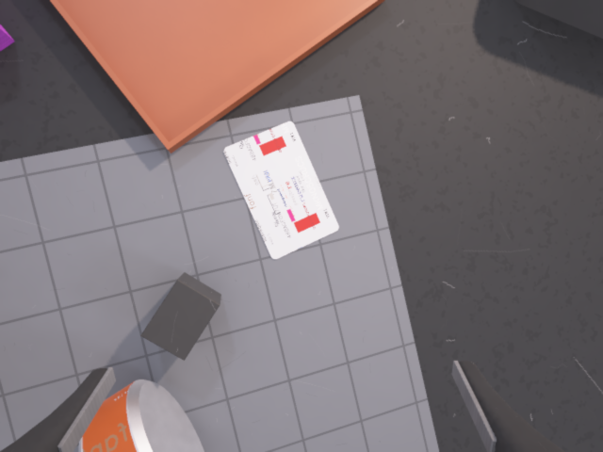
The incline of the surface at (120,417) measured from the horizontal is 57°.
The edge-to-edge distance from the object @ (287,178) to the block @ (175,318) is 1.7 inches.
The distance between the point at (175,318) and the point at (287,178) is 4.8 inches.
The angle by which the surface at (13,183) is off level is 0°.
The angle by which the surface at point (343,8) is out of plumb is 90°.
